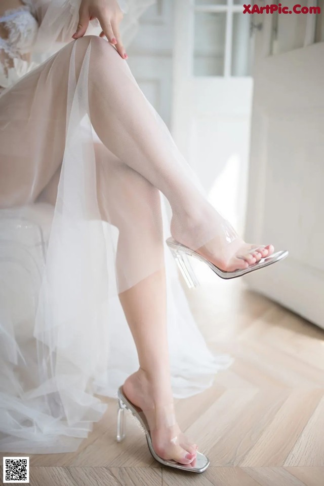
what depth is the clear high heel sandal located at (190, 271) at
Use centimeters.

119.5

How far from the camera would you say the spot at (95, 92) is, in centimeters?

108.7

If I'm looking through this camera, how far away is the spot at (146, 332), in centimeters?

110.5

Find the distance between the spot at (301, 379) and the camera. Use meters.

1.396

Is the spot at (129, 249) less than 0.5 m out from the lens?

No

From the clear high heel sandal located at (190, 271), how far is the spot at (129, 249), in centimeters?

15.4

